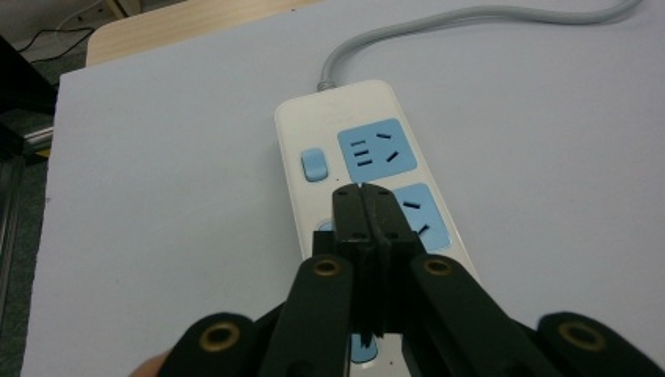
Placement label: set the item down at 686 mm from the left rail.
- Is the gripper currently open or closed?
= It is closed.
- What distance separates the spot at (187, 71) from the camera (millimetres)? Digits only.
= 266
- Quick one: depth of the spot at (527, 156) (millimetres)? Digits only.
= 198
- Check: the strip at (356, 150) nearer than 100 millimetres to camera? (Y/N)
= N
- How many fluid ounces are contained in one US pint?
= One US pint contains 16 US fluid ounces.
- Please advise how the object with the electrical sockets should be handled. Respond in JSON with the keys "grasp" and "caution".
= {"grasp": "Hold the casing firmly by its long sides.", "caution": "Keep the gripper tips out of the socket openings and avoid pulling on the cable."}
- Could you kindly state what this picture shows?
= A black gripper is positioned over a white power strip with blue sockets and a grey cable, resting on a pale surface.
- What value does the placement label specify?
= 686 mm
